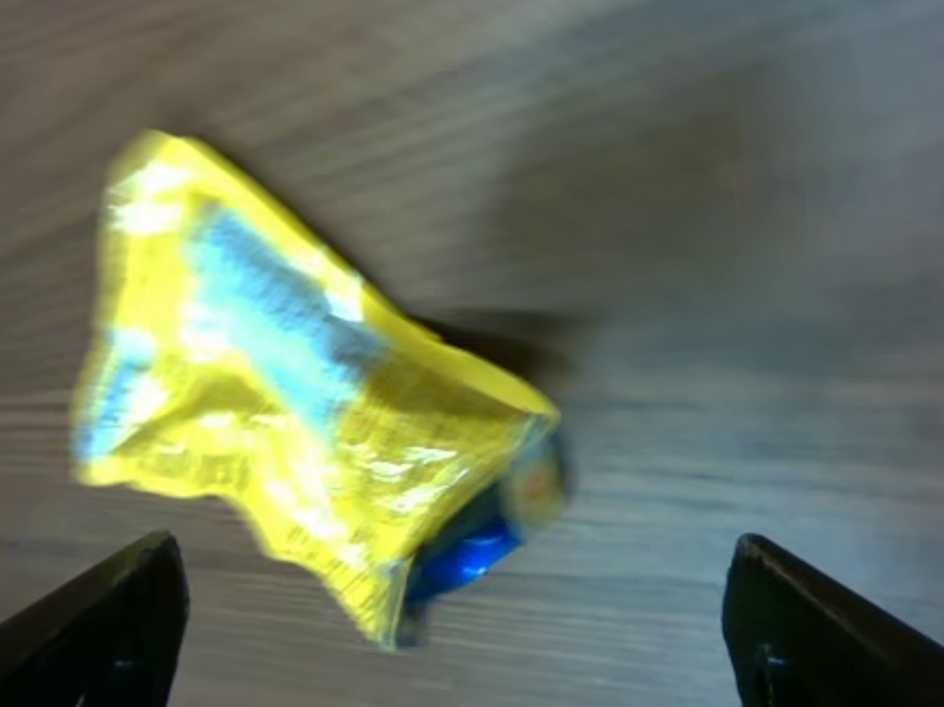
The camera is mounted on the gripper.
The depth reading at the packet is 21.9 cm.
